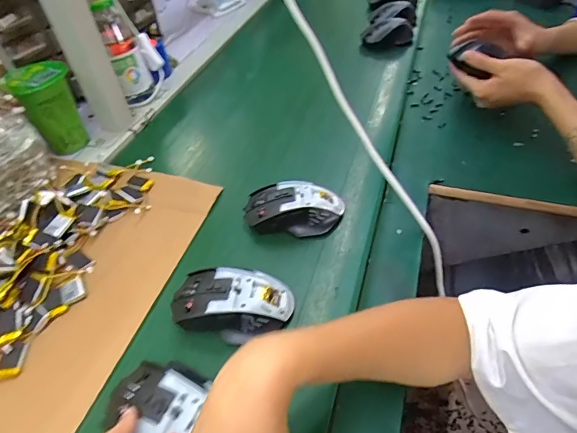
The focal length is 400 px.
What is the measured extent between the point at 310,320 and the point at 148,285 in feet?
0.603

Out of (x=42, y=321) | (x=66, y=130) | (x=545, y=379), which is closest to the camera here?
(x=545, y=379)

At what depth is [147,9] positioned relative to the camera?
0.850m

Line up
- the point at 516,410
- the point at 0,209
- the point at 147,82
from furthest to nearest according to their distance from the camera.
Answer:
1. the point at 147,82
2. the point at 0,209
3. the point at 516,410

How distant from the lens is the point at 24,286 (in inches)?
16.89

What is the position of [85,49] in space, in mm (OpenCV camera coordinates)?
(-283, -232, 559)

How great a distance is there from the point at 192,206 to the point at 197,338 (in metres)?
0.186

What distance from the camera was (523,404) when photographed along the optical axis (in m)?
0.329

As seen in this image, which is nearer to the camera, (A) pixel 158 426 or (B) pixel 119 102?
(A) pixel 158 426

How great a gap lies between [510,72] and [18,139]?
63.5 cm

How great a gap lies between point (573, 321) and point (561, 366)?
0.105 feet

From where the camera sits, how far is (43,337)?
40.3 centimetres

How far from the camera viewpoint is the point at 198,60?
1092mm

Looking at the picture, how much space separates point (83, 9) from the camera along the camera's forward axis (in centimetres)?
53.4

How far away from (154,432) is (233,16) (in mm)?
1005

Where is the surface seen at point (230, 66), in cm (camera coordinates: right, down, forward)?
(-15.8, -40.5, 108.2)

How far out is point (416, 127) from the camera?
0.600 metres

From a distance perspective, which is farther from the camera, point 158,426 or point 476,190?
point 476,190

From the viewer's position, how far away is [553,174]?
51.3 centimetres

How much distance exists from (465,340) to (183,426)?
0.228 metres

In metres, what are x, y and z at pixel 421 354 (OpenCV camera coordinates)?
(0.101, 0.105, 0.306)

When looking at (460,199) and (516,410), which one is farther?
(460,199)

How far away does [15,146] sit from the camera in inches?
19.26
